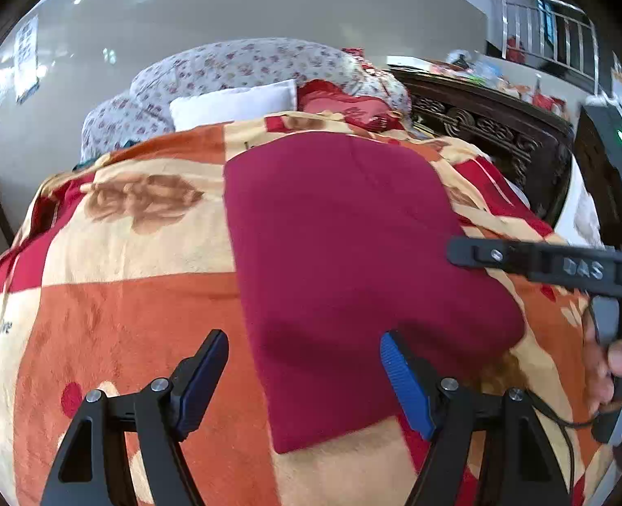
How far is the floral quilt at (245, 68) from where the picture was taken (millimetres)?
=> The distance between the lens and the floral quilt at (245, 68) is 675 mm.
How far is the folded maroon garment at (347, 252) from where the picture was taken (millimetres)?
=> The distance between the lens and the folded maroon garment at (347, 252) is 149 mm.
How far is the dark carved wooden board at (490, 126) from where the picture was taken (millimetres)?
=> The distance between the lens and the dark carved wooden board at (490, 126) is 745 mm.
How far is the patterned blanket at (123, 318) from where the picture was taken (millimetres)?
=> The distance between the lens and the patterned blanket at (123, 318) is 169 mm.
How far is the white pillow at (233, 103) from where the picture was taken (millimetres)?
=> The distance between the lens and the white pillow at (233, 103) is 639 mm.
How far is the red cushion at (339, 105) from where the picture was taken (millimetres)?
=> The distance between the lens and the red cushion at (339, 105) is 766 mm.
